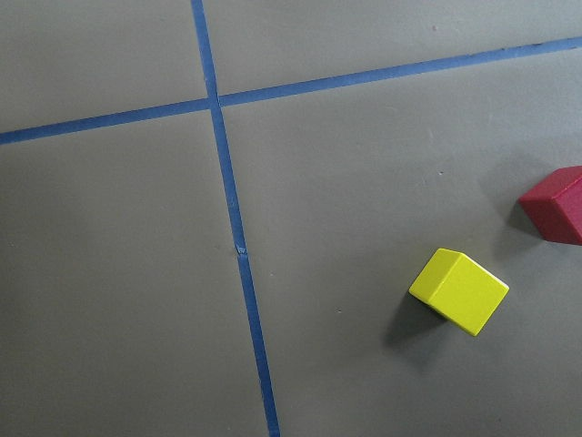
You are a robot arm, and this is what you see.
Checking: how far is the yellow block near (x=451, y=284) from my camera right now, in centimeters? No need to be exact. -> Roughly 34 cm
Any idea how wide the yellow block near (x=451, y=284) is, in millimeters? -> Roughly 63 mm
